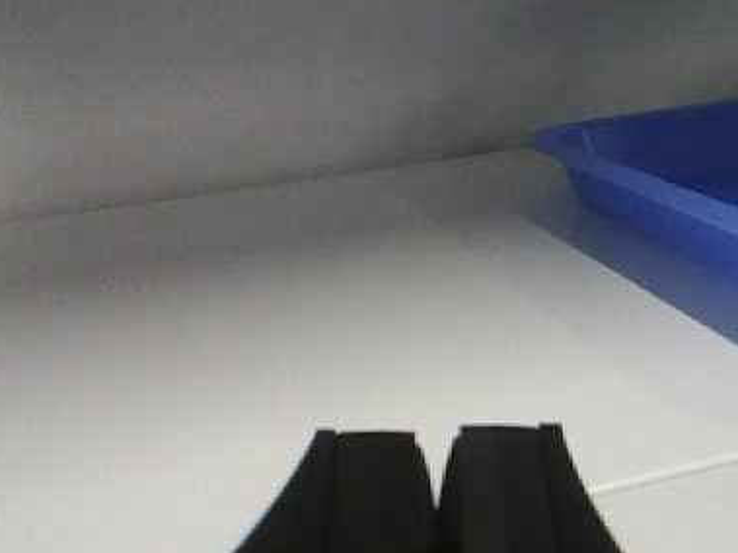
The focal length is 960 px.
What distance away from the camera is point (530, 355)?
288 mm

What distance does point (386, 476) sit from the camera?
0.101m

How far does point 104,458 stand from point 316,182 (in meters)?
0.299

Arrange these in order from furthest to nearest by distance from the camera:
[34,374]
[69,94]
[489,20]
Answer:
[489,20], [69,94], [34,374]

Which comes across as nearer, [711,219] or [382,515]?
[382,515]

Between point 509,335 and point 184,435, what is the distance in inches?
4.12

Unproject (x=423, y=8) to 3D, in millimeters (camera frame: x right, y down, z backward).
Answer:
(31, -152, -540)

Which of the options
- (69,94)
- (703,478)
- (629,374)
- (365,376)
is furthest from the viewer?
(69,94)

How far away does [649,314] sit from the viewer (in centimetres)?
30.5

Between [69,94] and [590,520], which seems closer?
[590,520]

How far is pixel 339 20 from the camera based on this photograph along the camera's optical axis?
1.745 ft

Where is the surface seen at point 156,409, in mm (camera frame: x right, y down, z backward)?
(-61, 38, -282)

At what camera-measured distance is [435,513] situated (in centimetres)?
9.6

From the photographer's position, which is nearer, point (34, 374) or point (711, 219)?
point (711, 219)

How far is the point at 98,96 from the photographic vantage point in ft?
1.688

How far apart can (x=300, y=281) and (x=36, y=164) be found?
210 millimetres

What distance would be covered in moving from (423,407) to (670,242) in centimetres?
14.3

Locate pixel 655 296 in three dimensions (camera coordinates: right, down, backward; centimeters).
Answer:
(9.7, 0.7, -31.9)

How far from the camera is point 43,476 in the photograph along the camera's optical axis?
0.253 meters

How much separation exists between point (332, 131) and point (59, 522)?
352mm

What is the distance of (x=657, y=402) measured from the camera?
9.85 inches

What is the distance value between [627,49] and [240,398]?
392 mm

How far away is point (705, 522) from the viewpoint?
19.8 cm
